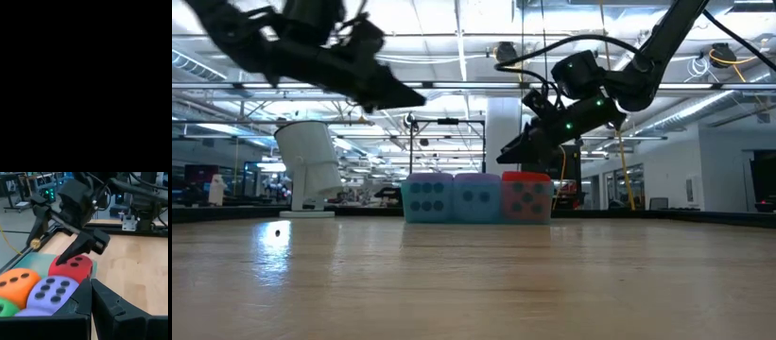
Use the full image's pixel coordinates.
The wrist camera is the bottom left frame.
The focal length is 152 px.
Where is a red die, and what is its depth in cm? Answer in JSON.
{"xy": [71, 267], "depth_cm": 29.9}
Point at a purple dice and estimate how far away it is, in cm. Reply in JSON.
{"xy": [49, 290], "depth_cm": 25.3}
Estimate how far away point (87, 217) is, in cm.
30.5
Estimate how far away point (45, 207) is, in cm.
29.7
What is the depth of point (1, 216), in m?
3.83
